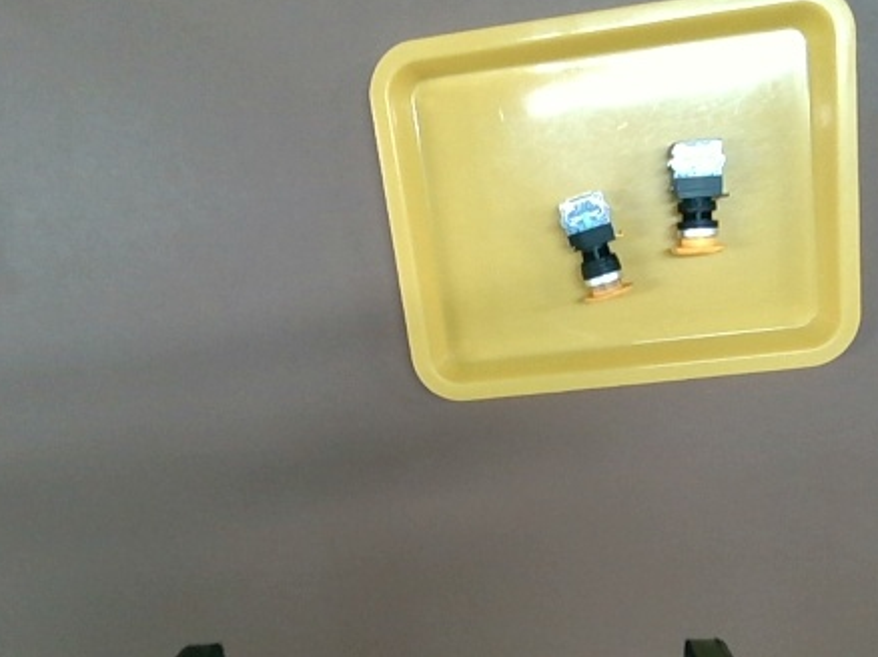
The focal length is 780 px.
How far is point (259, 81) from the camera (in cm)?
58.4
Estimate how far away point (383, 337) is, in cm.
62.8
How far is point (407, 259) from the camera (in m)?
0.583
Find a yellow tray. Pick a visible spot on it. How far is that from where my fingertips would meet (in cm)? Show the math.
Where the fingertips would meet: pixel (456, 656), depth ≈ 16.4 cm
Yellow tray: pixel (500, 121), depth ≈ 57.6 cm
Forward = object depth - fingertip depth = 57.6 - 16.4 = 41.2 cm
Right of the fingertips ≈ 0.5 cm
Down from the fingertips ≈ -24.8 cm
Straight-line distance = √(forward² + right² + down²) = √(41.2² + 0.5² + (-24.8)²) = 48.1 cm
